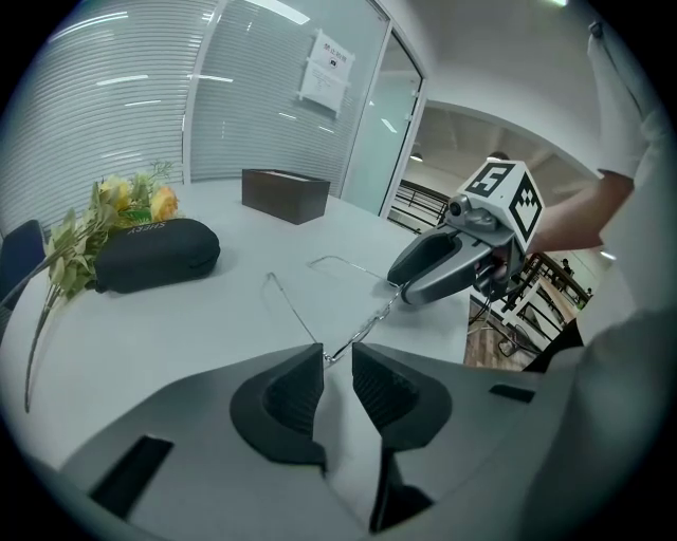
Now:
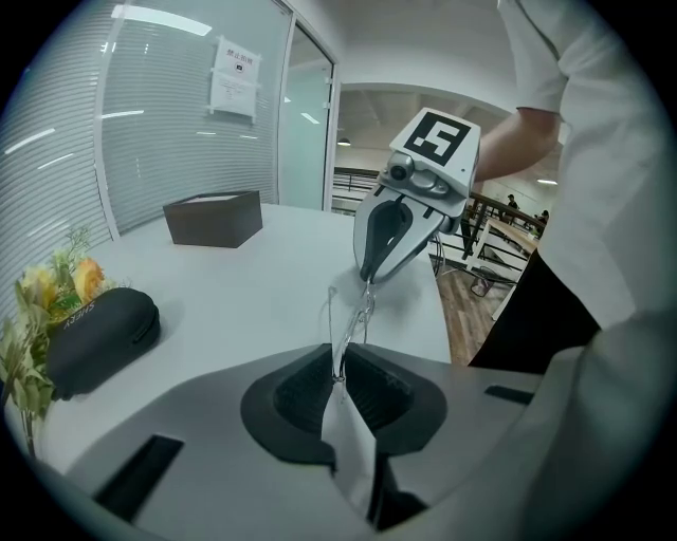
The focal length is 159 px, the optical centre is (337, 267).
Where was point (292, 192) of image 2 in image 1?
[355, 192]
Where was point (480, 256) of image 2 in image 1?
[520, 314]
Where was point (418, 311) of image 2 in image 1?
[442, 335]
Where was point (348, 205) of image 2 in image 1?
[404, 219]
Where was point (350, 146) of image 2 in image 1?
[422, 162]
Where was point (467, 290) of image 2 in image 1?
[494, 344]
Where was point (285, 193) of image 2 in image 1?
[348, 191]
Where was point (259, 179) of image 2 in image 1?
[329, 171]
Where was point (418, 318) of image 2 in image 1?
[440, 341]
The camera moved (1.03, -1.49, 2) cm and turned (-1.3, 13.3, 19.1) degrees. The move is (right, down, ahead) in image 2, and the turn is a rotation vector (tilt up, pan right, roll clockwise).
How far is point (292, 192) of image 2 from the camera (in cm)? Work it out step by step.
Match in image 1: (355, 192)
Lens distortion: small
Without the rotation = (355, 192) rotated by (1.3, -13.3, -19.1) degrees = (292, 191)
Disparity in y = 191 - 192 = -1 px, too small to triangulate
Estimated depth ≈ 153.4 cm
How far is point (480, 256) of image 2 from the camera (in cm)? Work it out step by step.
Match in image 1: (520, 314)
Lens distortion: too large to triangulate
Estimated depth ≈ 198.4 cm
